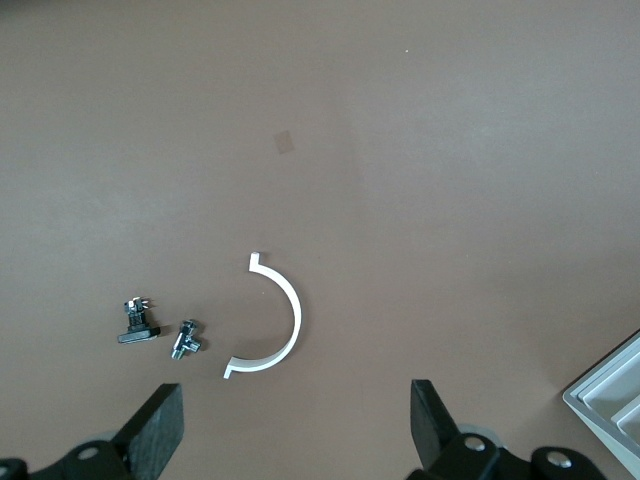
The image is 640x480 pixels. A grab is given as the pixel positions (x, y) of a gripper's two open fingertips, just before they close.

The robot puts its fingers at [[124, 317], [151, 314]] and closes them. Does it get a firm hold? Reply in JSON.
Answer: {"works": true}

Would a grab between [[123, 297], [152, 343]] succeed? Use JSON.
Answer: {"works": true}

